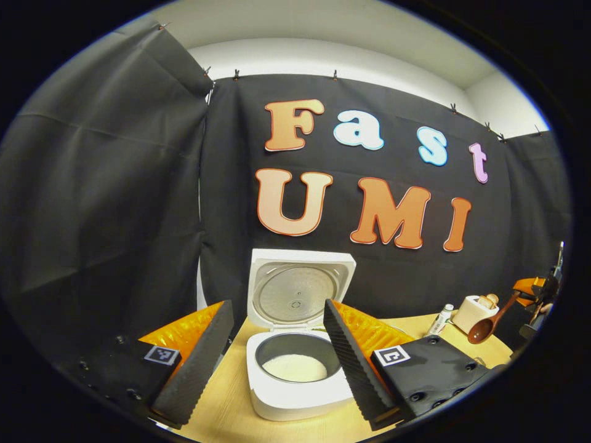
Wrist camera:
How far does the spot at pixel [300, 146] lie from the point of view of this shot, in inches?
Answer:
32.1
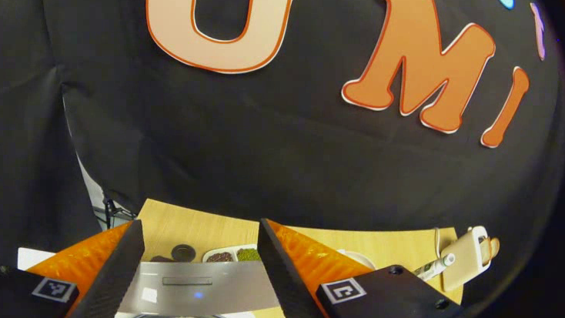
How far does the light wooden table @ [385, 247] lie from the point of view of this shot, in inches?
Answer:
26.7
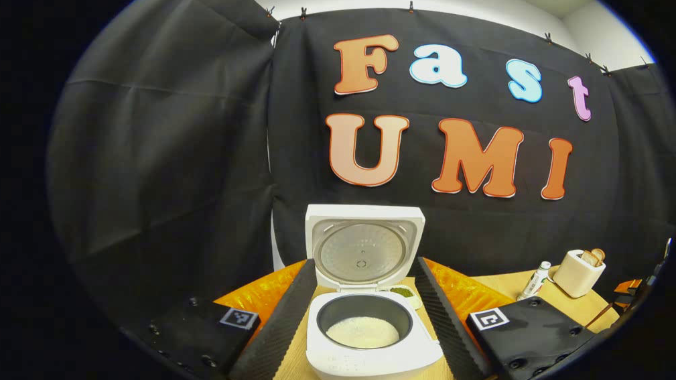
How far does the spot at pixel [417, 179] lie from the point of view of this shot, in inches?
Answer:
30.4
